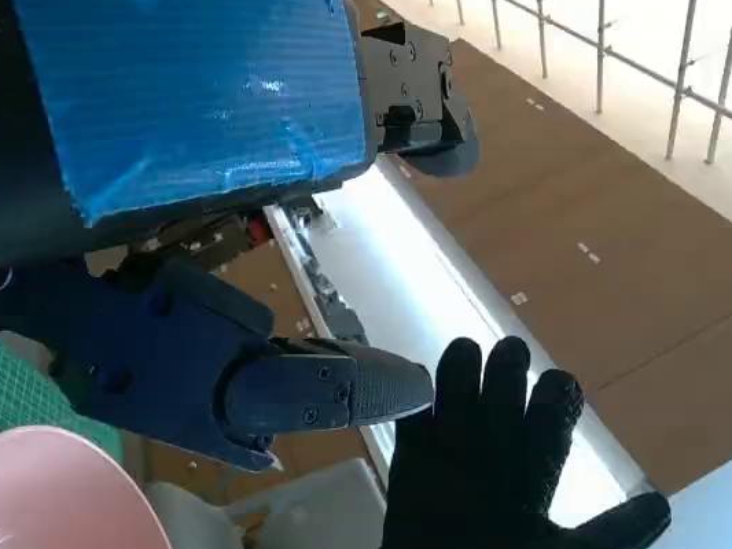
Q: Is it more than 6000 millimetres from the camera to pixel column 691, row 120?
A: no
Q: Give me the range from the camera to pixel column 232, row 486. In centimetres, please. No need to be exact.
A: 167 centimetres
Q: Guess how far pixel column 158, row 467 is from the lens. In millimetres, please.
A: 1834 millimetres
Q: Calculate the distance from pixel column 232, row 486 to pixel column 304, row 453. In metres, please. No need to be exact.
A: 0.24 metres
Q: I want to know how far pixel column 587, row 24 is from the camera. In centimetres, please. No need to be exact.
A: 291 centimetres
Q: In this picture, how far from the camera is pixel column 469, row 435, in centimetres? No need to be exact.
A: 27 centimetres
